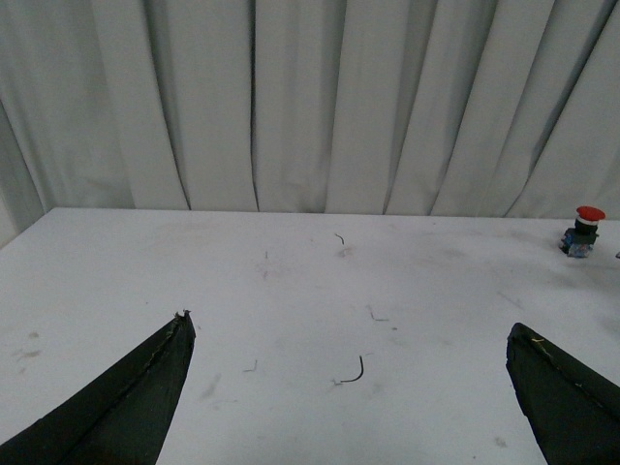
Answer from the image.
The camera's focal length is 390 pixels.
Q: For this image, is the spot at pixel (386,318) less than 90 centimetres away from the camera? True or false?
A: true
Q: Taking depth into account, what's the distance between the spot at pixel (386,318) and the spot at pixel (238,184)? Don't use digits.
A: thirty-four centimetres
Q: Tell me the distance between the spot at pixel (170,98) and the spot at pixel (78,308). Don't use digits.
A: thirty-two centimetres
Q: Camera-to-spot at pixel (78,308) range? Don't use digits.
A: forty-seven centimetres
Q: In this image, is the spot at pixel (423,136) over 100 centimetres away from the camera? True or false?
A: false
